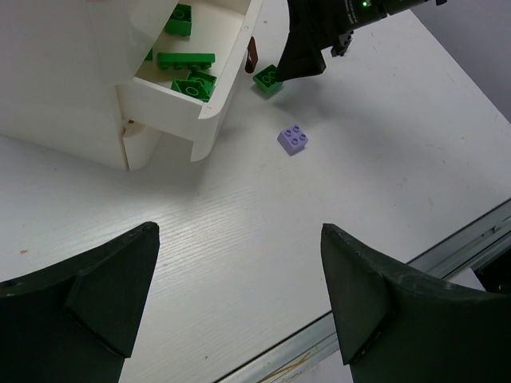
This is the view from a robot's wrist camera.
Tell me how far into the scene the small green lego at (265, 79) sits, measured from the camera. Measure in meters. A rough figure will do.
Its depth is about 0.49 m.
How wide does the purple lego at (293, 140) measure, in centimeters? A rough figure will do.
Just about 4 cm.
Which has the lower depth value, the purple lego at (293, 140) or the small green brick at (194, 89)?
Closer: the small green brick
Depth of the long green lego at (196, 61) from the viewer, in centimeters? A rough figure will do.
Around 35 cm.
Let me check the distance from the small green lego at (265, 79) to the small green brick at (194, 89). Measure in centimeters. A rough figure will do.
Straight line: 21 cm.
